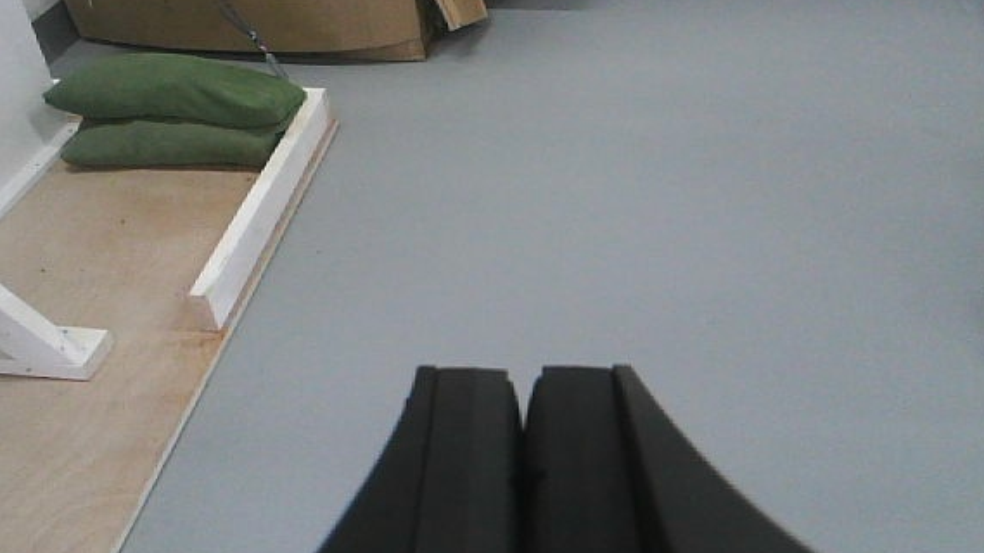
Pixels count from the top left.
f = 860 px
Input: How about the green sack at (127,87), does it exceed 0.06 m across?
Output: Yes
Input: Could you tell me how long the green sack at (127,87) is in the real world? I need it in meters. A rough figure will do. Reply in plain English.
Output: I'd say 0.5 m.
